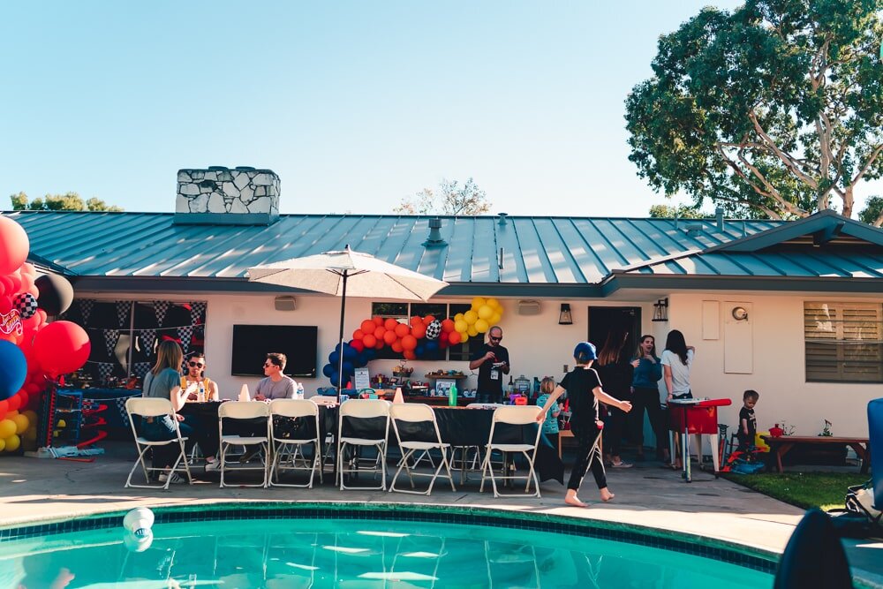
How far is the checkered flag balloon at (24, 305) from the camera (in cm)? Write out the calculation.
Opposite edges: (25, 293), (25, 318)
Physical span ≈ 30.2 cm
Apparent span = 318 - 293 = 25 px
Focal length ≈ 720 px
Distance from the camera = focal length * physical span / apparent span = 720 * 30.2 / 25 = 869.8 cm
